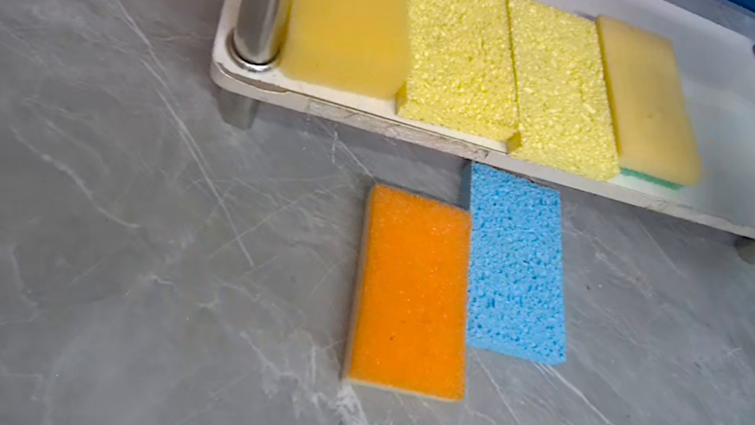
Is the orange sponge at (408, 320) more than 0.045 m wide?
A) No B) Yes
B) Yes
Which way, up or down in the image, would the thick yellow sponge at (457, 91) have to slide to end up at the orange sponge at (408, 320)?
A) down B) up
A) down
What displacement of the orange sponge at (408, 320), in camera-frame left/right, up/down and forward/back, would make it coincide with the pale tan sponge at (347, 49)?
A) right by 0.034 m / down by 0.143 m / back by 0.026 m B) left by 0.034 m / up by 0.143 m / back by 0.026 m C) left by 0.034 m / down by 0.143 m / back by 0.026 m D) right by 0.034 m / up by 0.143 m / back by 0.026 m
B) left by 0.034 m / up by 0.143 m / back by 0.026 m
